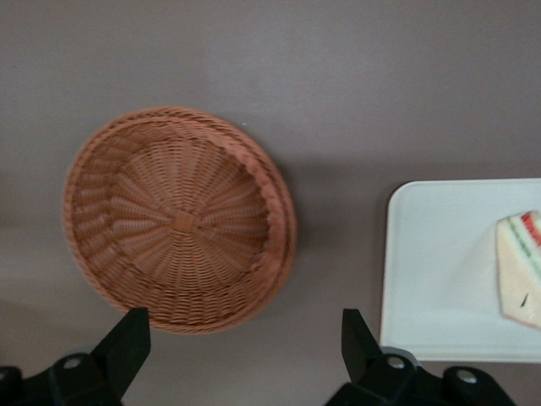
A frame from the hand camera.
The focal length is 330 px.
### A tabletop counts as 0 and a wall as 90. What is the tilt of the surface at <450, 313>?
Approximately 0°.

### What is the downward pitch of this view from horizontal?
Approximately 75°.

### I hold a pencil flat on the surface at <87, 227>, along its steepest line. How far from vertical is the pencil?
Approximately 30°.

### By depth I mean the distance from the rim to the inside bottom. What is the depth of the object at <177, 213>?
Approximately 4.7 centimeters.

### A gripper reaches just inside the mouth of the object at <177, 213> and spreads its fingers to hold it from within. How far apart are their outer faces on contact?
Approximately 27.3 centimeters.

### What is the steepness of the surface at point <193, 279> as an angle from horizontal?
Approximately 3°.

